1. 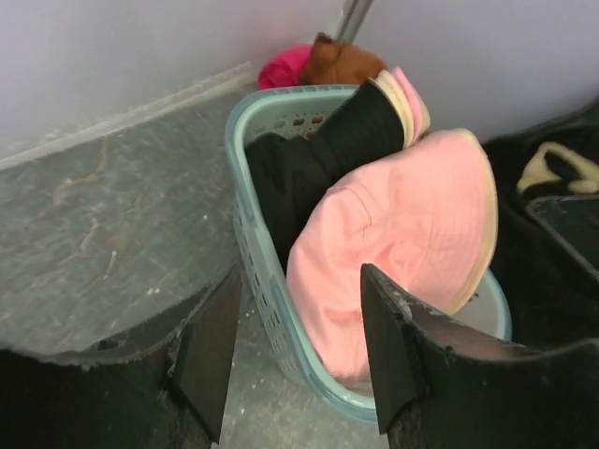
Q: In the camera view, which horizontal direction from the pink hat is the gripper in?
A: Left.
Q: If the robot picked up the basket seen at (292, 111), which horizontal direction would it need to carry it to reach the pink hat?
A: Right.
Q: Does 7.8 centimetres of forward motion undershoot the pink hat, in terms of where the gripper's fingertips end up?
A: Yes.
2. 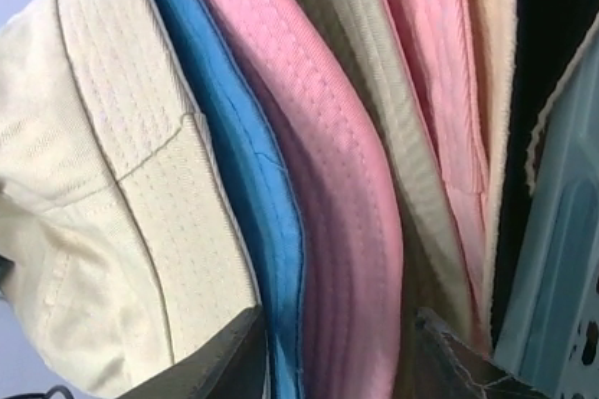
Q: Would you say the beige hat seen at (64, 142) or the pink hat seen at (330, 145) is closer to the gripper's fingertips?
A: The pink hat.
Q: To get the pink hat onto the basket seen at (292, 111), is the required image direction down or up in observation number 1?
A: Up.
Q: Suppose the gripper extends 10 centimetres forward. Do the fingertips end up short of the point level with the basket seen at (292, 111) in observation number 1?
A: Yes.
